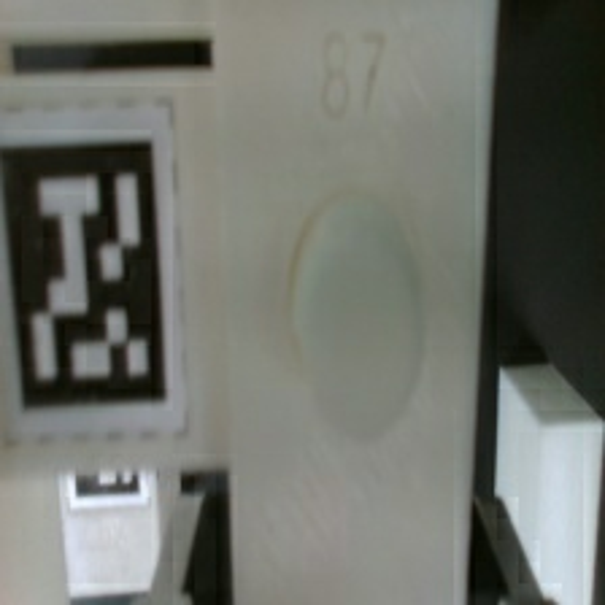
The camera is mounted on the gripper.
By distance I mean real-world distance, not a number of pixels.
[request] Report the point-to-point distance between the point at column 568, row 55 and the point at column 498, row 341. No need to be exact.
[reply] 6cm
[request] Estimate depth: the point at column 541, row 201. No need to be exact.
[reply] About 16cm.
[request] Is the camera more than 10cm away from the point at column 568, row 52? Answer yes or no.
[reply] Yes.
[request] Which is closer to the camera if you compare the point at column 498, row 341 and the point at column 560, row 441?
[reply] That would be the point at column 560, row 441.
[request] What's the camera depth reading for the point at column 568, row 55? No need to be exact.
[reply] Roughly 15cm from the viewpoint.
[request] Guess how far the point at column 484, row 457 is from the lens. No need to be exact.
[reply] 17cm from the camera.
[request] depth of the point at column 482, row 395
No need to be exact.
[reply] That's 17cm.
